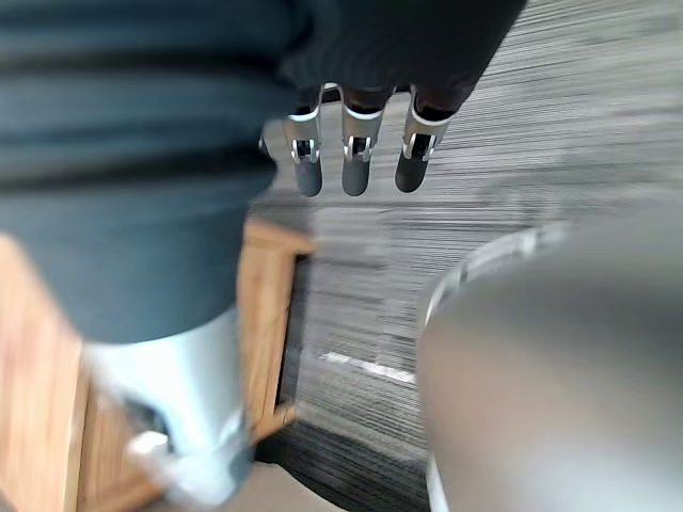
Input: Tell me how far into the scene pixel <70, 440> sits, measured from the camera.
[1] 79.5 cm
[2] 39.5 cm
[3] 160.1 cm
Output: 2
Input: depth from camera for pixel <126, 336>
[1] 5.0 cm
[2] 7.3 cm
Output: 2
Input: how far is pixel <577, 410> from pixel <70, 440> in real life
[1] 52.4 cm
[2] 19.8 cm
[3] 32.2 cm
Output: 1
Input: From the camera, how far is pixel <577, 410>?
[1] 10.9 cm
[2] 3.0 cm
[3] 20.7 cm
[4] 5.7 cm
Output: 1
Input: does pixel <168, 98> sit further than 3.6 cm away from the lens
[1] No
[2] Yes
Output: 2
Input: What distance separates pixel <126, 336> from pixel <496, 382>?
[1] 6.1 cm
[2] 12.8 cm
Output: 2
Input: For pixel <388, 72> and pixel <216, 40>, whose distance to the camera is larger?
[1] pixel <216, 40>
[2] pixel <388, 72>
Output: 2
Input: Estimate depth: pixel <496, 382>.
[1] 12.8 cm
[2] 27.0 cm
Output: 1
